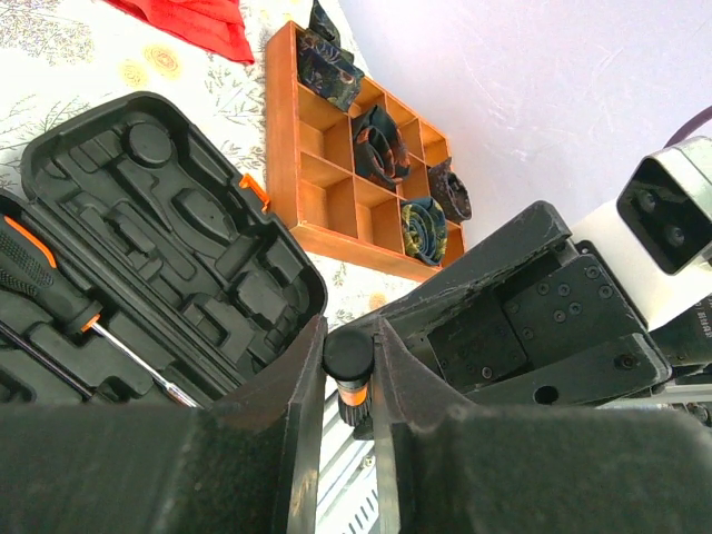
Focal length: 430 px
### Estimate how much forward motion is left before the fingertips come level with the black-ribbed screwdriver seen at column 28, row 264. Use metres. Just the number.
0.086

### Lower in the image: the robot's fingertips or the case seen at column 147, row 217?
the robot's fingertips

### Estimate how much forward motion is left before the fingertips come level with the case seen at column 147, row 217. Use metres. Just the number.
0.172

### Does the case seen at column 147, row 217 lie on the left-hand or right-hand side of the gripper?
left

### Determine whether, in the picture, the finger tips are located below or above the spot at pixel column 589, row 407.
above

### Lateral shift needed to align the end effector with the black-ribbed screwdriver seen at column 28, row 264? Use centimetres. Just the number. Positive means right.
-19.2

